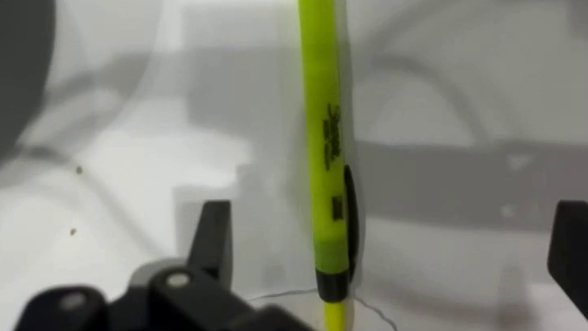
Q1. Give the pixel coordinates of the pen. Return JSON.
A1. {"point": [322, 106]}

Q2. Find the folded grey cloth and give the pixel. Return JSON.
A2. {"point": null}

